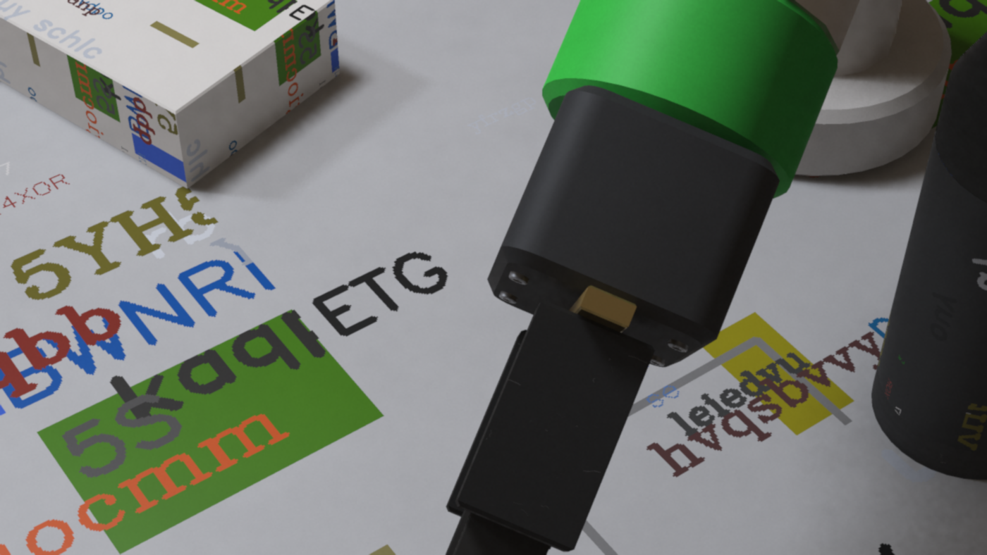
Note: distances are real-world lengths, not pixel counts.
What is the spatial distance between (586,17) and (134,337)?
269mm

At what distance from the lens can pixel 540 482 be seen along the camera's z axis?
0.404 meters

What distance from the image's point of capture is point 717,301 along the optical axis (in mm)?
414

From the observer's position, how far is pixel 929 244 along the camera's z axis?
0.550 metres

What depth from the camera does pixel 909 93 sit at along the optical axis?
0.692 m

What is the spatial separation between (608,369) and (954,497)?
0.764 ft

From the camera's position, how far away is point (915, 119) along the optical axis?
70.1 cm

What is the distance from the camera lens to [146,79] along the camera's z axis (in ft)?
2.246

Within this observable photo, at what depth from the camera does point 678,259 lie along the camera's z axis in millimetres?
413

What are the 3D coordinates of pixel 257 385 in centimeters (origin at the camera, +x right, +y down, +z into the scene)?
(-8.5, 3.9, 62.7)

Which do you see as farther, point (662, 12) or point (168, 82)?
point (168, 82)

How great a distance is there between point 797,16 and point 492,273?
102mm

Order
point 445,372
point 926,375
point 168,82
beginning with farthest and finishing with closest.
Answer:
1. point 168,82
2. point 445,372
3. point 926,375

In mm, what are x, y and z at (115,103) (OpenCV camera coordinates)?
(-150, -69, 695)

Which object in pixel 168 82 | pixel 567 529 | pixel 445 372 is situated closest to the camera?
pixel 567 529

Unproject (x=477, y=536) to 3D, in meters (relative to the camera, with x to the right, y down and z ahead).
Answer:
(-0.004, 0.061, 0.412)

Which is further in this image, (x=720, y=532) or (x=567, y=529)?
(x=720, y=532)

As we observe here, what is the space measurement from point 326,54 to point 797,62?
341mm

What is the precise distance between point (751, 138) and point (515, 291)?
7.4cm

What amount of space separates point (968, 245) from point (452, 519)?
191 mm

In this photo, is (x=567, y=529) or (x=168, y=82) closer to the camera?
(x=567, y=529)

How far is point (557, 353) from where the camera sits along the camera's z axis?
16.09 inches

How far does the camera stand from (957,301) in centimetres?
55.0
